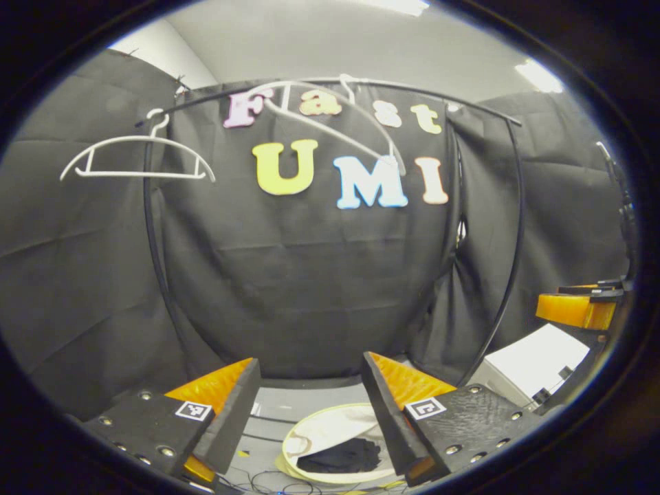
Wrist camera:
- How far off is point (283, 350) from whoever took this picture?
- approximately 103.9 cm
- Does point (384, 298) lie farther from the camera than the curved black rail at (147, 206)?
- yes
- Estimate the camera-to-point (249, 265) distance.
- approximately 99.2 cm
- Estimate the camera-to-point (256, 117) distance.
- approximately 99.2 cm
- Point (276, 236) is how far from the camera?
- approximately 102.1 cm
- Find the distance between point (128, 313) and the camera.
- approximately 57.6 cm
